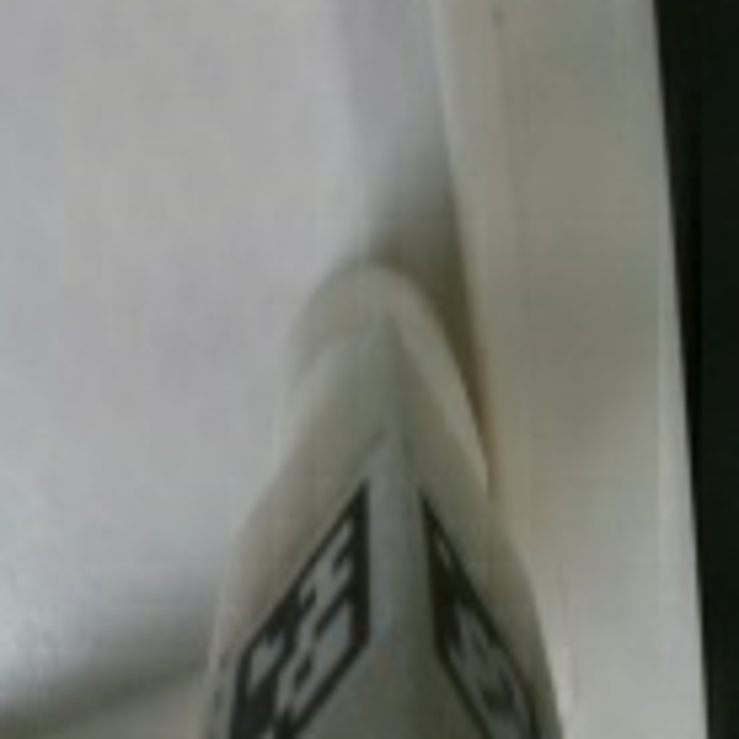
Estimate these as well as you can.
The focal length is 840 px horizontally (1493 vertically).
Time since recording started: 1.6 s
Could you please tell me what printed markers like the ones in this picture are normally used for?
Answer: Visual tracking by a camera
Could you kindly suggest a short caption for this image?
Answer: Pale patterned gripper tip near a white surface
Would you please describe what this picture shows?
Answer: A blurry close-up shows a pale, tapered piece with black-and-white patterns on two faces, against a whitish surface with a pale upright strip and a dark area on the right.
In this picture, how far from the camera is the point at [388, 639] in m? No need to be exact.
Answer: 0.07 meters
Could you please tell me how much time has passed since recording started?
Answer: 1.6 s
At what distance from the camera does the spot at pixel [131, 645] appear in m? No need to be exact.
Answer: 0.16 meters
